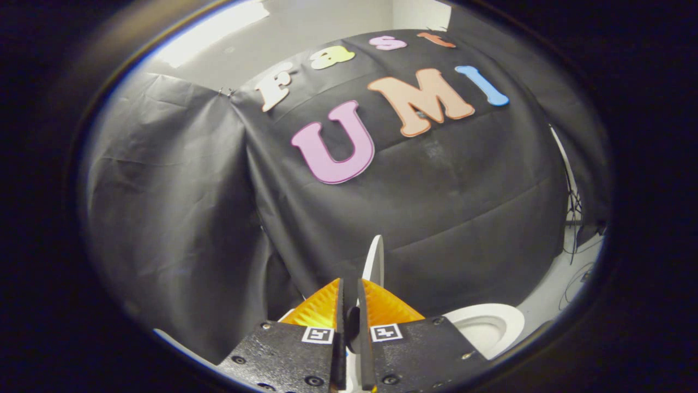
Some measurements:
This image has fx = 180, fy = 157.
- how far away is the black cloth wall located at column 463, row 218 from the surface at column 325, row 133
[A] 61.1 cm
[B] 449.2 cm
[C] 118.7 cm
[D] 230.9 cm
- [A] 61.1 cm
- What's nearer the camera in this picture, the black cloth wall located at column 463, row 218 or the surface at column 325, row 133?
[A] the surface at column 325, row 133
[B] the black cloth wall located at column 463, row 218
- [B] the black cloth wall located at column 463, row 218
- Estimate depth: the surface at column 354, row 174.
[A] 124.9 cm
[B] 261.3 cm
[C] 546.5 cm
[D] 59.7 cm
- [D] 59.7 cm
